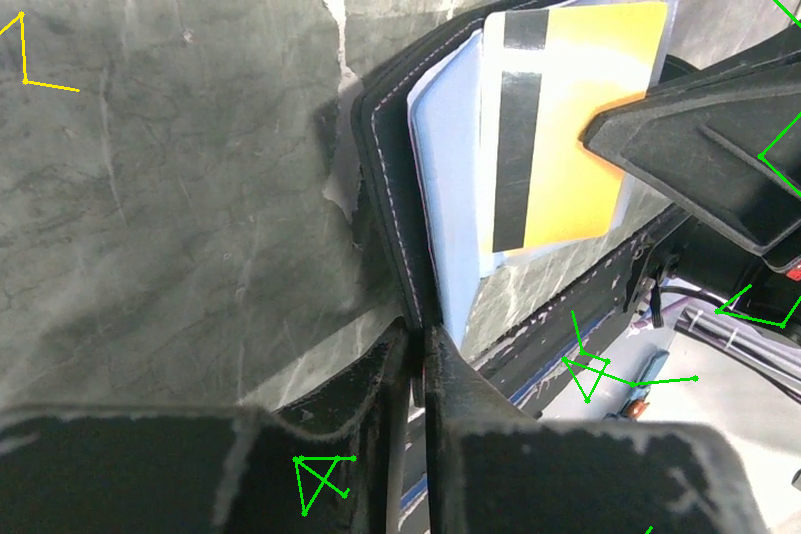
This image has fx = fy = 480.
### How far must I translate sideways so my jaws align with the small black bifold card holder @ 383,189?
Roughly 0.6 cm to the left for the small black bifold card holder @ 383,189.

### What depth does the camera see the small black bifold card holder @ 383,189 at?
The depth is 10.8 cm.

